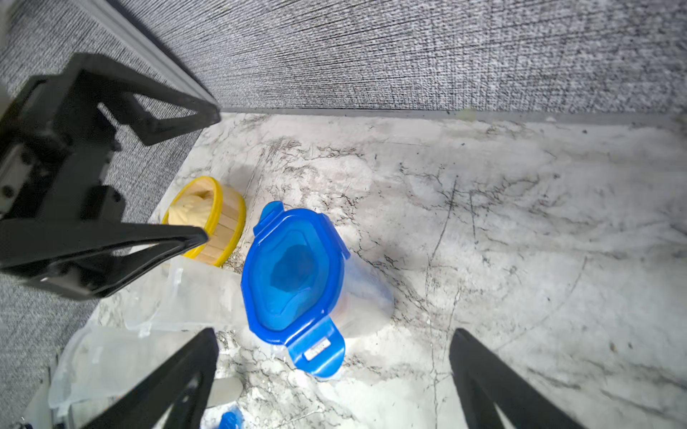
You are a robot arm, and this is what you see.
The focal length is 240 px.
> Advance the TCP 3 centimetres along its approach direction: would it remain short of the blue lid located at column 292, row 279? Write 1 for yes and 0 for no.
1
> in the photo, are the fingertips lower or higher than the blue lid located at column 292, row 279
lower
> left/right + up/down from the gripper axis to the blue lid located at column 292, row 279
left by 3.1 centimetres, then down by 3.0 centimetres
